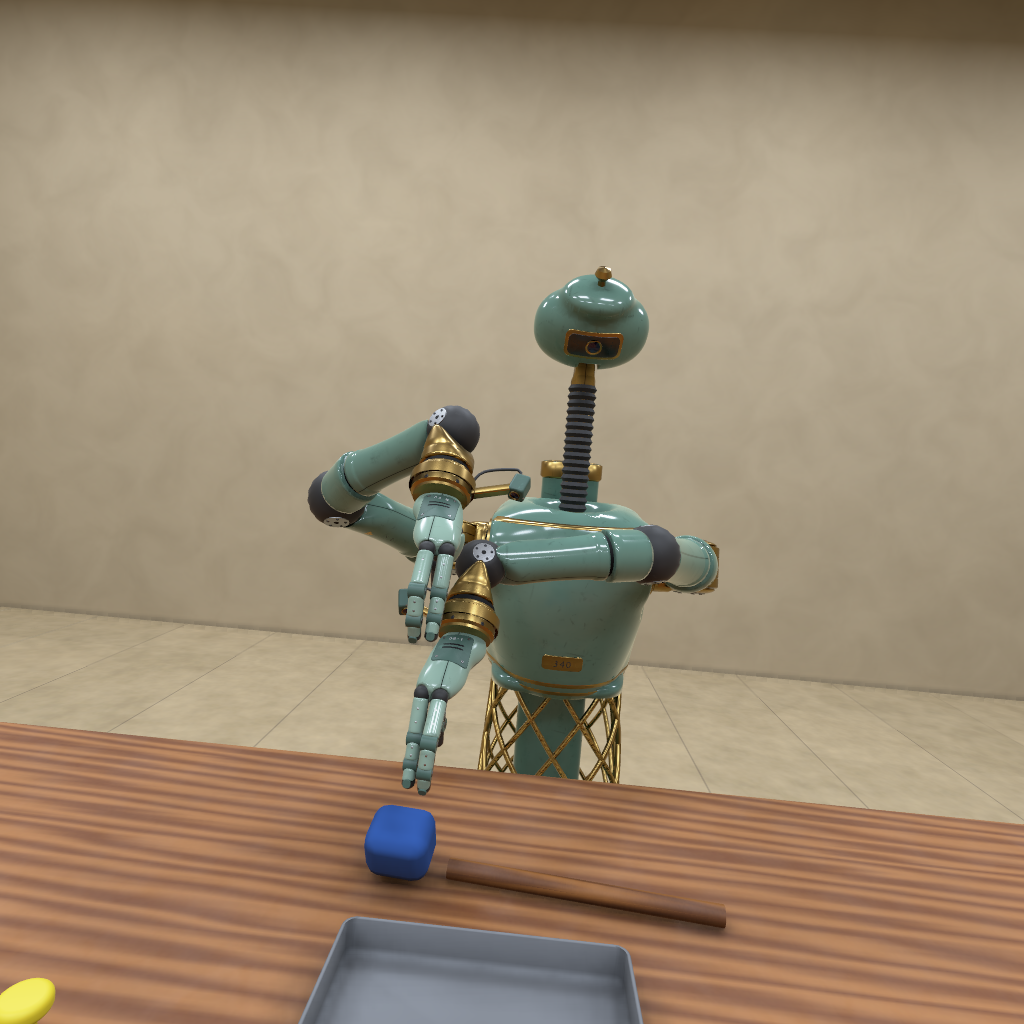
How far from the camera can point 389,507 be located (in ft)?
2.696

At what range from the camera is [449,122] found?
3823 millimetres

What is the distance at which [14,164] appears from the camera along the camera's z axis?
3.959m

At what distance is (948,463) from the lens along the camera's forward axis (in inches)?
149.91

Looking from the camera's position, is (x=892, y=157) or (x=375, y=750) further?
(x=892, y=157)

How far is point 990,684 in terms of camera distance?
12.710 ft

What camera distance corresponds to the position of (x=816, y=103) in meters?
3.720

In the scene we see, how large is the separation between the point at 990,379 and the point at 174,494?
519.3 centimetres

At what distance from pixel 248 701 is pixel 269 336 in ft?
7.540

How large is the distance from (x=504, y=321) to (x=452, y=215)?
73.3 cm

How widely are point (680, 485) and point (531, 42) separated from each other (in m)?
2.871

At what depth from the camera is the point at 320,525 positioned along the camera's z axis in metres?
4.006

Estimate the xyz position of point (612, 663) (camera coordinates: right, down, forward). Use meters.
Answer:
(0.153, 0.231, 0.938)

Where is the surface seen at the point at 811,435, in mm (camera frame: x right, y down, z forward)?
(1865, -476, 3835)

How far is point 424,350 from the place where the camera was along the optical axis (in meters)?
3.911

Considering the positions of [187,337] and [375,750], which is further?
[187,337]

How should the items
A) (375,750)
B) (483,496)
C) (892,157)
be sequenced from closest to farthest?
(483,496), (375,750), (892,157)

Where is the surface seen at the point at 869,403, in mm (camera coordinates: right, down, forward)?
(2210, -671, 3808)

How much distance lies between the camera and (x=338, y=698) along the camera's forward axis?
3016mm

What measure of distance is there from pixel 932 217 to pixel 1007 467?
5.225 ft

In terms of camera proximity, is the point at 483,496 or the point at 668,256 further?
the point at 668,256

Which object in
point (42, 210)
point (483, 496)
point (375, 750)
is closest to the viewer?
point (483, 496)

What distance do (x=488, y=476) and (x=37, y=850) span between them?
11.236 feet
